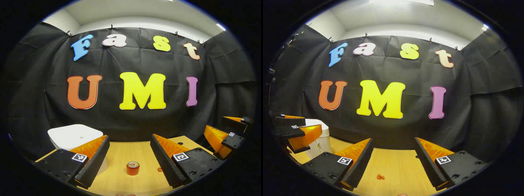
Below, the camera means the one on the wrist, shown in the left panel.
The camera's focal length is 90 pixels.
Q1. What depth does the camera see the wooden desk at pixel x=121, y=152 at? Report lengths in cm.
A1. Depth: 52.2 centimeters.

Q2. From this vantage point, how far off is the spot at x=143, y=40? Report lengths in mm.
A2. It's about 654 millimeters away.

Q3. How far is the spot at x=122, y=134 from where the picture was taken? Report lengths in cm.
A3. 63.0 centimeters from the camera.

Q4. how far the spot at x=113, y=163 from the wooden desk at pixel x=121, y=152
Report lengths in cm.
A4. That's roughly 13.9 centimeters.

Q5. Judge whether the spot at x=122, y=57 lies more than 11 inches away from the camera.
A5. Yes.

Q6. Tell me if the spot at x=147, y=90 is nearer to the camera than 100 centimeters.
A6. Yes.

